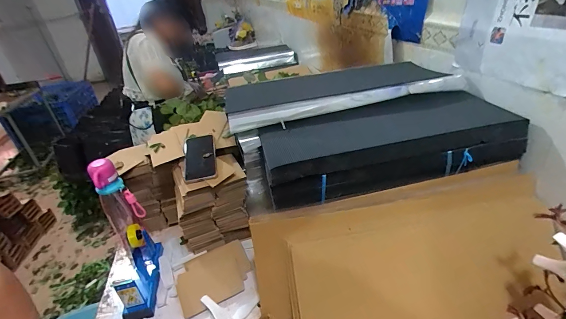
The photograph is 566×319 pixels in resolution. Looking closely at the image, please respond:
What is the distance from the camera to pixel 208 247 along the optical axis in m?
0.797

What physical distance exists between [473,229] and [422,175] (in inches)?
6.13

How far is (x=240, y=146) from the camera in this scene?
761 mm

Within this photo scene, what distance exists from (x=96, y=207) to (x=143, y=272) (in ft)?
6.265

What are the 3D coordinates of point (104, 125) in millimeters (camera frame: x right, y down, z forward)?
(-1499, -289, 2510)

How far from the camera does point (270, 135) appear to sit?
2.241ft

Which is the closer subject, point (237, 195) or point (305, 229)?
point (305, 229)

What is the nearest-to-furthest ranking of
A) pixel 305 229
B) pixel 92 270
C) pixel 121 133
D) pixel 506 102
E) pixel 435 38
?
1. pixel 305 229
2. pixel 506 102
3. pixel 435 38
4. pixel 92 270
5. pixel 121 133

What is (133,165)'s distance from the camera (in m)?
0.811

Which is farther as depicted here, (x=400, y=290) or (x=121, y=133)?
(x=121, y=133)

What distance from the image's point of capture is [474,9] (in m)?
0.725

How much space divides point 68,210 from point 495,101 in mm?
2847

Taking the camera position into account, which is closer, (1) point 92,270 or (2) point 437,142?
(2) point 437,142

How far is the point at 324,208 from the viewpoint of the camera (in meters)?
0.603

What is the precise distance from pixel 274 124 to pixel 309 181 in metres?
0.182

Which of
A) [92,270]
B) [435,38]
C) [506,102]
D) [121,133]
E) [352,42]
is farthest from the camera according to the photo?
[121,133]

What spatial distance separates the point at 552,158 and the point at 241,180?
68.4cm

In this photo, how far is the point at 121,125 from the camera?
2.423 meters

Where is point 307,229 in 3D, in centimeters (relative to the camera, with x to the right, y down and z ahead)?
(4.8, 13.7, 58.5)

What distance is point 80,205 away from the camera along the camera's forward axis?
230.8 cm

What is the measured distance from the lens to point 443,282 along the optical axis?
59.7 centimetres

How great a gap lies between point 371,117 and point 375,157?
156mm

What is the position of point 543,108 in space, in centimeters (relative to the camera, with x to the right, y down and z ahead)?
(52.1, -10.2, 59.8)
